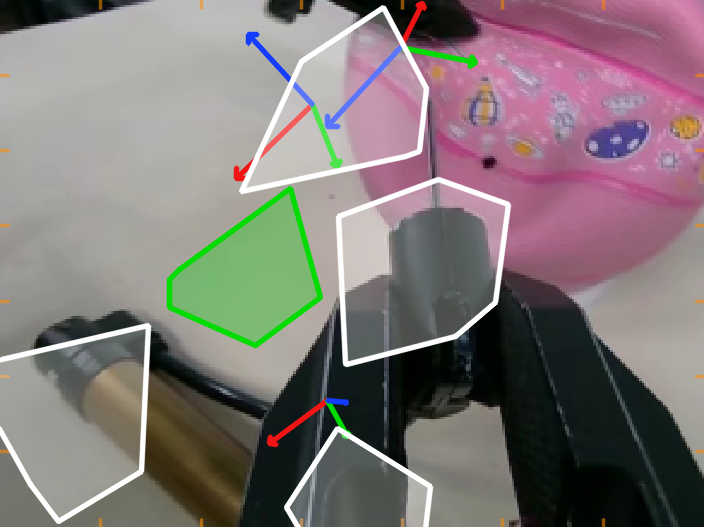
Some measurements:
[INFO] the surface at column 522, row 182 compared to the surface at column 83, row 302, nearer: The surface at column 522, row 182
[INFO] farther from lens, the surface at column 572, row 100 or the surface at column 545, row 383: The surface at column 572, row 100
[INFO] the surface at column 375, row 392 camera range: 7 centimeters
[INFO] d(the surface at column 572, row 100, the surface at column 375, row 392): 19 centimeters
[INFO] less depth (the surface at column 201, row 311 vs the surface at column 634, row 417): The surface at column 634, row 417
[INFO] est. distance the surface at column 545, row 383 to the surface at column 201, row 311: 23 centimeters
